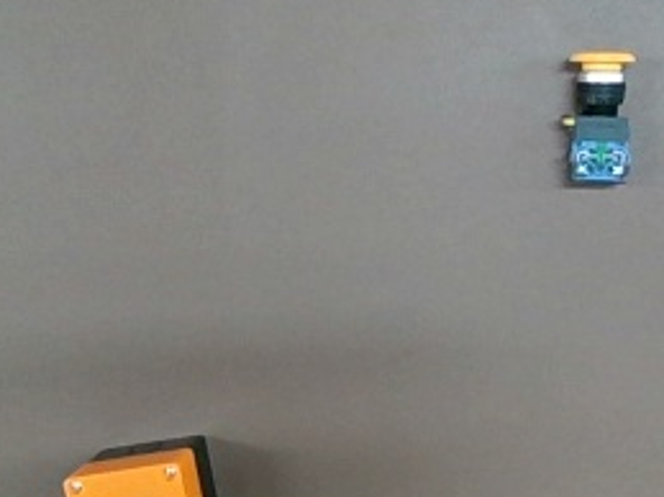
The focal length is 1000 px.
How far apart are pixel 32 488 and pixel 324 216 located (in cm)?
26.6

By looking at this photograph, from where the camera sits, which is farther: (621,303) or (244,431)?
(244,431)

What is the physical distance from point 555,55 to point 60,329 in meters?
0.36

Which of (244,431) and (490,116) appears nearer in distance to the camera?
(490,116)

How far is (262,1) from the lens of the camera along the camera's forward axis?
623mm

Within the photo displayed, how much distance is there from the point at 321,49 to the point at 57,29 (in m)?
0.17

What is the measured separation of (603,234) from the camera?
0.61m

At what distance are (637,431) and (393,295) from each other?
7.04 inches

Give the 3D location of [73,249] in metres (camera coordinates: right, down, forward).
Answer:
(-0.162, 0.002, 0.653)

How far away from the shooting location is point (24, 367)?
66.5cm

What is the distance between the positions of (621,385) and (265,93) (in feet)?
0.95

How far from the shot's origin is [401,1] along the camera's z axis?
24.07 inches

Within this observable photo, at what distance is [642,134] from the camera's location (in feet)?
1.96

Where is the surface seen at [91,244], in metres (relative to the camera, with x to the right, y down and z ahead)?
(-0.151, -0.002, 0.651)

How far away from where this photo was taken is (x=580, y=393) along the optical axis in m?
0.62

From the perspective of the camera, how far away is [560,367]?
0.62 metres

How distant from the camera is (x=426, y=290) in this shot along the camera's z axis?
0.62m

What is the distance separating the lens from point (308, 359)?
2.098 feet

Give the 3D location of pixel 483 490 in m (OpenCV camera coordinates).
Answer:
(0.099, 0.158, 0.632)

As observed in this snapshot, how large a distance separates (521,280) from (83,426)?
300mm
